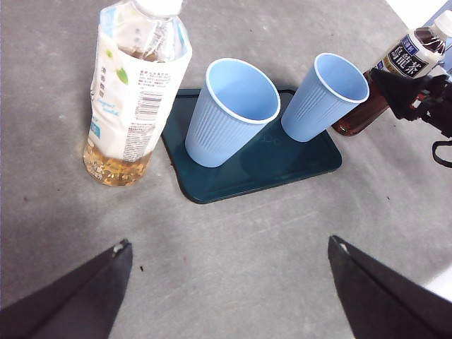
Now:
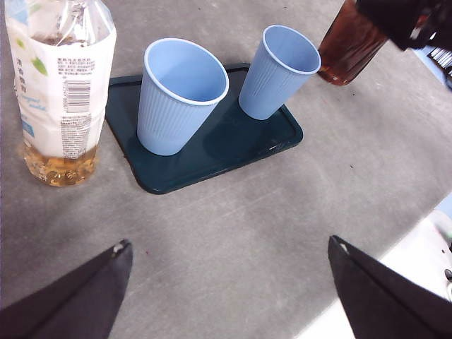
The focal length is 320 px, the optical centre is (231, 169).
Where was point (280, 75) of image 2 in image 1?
[328, 100]
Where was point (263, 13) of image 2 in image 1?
[310, 39]
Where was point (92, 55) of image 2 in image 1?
[170, 70]
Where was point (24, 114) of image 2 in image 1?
[96, 116]
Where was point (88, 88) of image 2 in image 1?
[159, 100]
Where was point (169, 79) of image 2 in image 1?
[226, 95]
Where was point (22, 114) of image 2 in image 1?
[94, 116]
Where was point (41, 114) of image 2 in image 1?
[112, 118]
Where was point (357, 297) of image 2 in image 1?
on the gripper
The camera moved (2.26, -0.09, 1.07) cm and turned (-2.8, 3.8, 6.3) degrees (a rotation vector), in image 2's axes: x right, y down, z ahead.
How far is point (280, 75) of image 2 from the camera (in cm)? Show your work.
In image 1: (328, 100)
Lens distortion: small
Without the rotation = (328, 100) rotated by (2.8, -3.8, -6.3) degrees = (297, 76)
Shift in x = 297 - 280 = 17 px
Pixels from centre = 297 - 231 = 66 px
Depth = (focal length · move right - pixels from centre · move ahead) / shift = (320 · 2.26 - 66 · 1.07) / 17 = (723.2 - 70.62) / 17 = 652.58 / 17 = 38.4 cm
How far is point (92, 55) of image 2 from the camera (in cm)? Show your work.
In image 1: (170, 70)
Lens distortion: small
Without the rotation = (170, 70) rotated by (2.8, -3.8, -6.3) degrees = (135, 60)
Shift in x = 135 - 92 = 43 px
Pixels from centre = 135 - 231 = -96 px
Depth = (focal length · move right - pixels from centre · move ahead) / shift = (320 · 2.26 - (-96) · 1.07) / 43 = (723.2 - (-102.72)) / 43 = 825.92 / 43 = 19.2 cm
